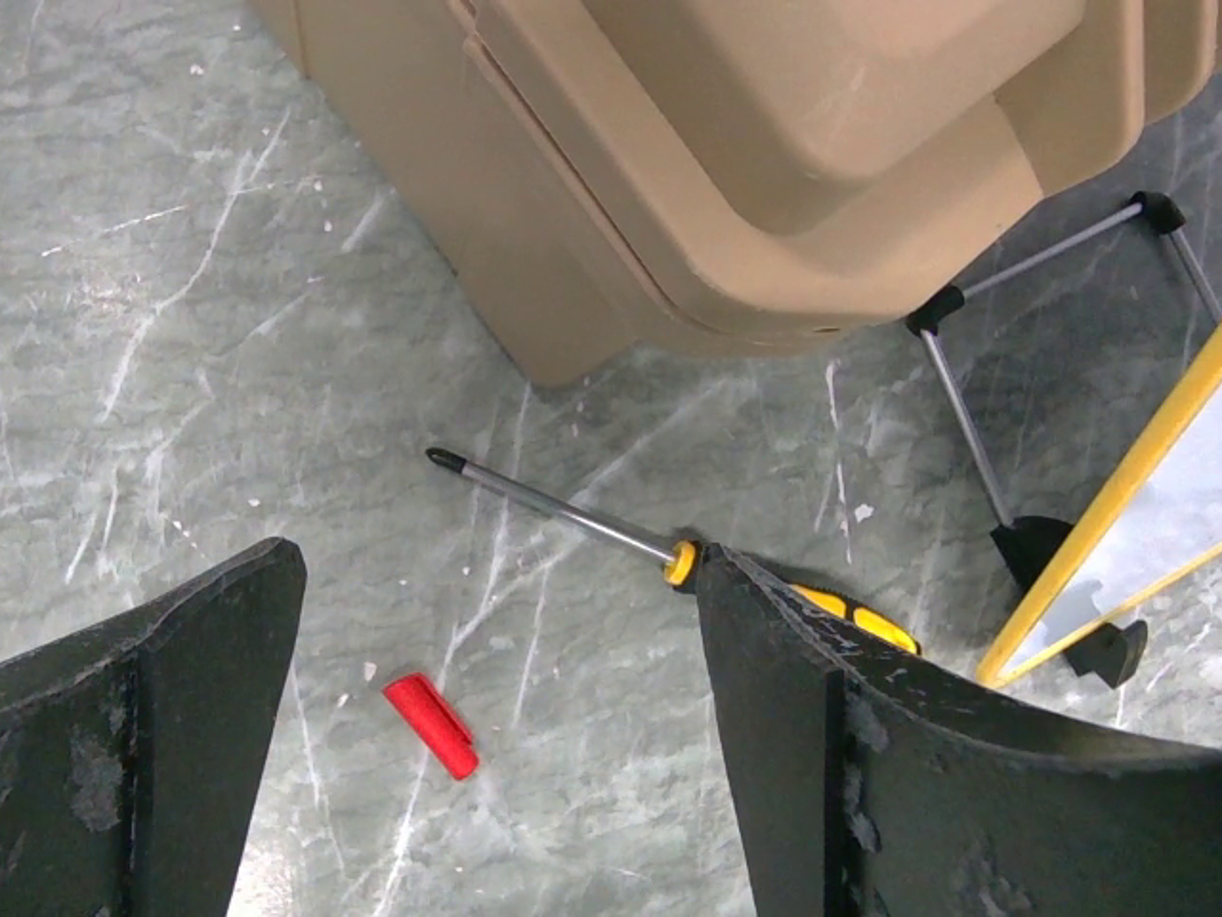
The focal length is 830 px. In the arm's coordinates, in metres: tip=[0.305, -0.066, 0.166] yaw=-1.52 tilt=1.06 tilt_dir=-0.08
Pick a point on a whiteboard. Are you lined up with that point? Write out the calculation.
Whiteboard: at (1198, 495)
Spot straight below the gripper: (422, 579)
Error right in the picture ≈ 0.218 m
Error up in the picture ≈ 0.024 m
Picture right, in the arm's axes = (cos(yaw), sin(yaw)) = (cos(-1.52), sin(-1.52)) = (0.051, -0.999)
Picture up, in the arm's axes = (-sin(yaw), cos(yaw)) = (0.999, 0.051)
Move = error right × picture right + error up × picture up = 0.218 × (0.051, -0.999) + 0.024 × (0.999, 0.051) = (0.035, -0.217) m
New position = tip + move = (0.305, -0.066) + (0.035, -0.217) = (0.340, -0.283) m
Distance to move = √(0.035² + (-0.217)²) = 0.220 m
Lined up (within 0.02 m)? 0.220 ≥ 0.02, so no
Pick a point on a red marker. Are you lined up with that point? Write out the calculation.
Red marker: at (422, 707)
Spot straight below the gripper: (422, 579)
Error right in the picture ≈ 0.001 m
Error up in the picture ≈ -0.045 m
Picture right, in the arm's axes = (cos(yaw), sin(yaw)) = (cos(-1.52), sin(-1.52)) = (0.051, -0.999)
Picture up, in the arm's axes = (-sin(yaw), cos(yaw)) = (0.999, 0.051)
Move = error right × picture right + error up × picture up = 0.001 × (0.051, -0.999) + (-0.045) × (0.999, 0.051) = (-0.045, -0.003) m
New position = tip + move = (0.305, -0.066) + (-0.045, -0.003) = (0.260, -0.069) m
Distance to move = √((-0.045)² + (-0.003)²) = 0.045 m
Lined up (within 0.02 m)? 0.045 ≥ 0.02, so no
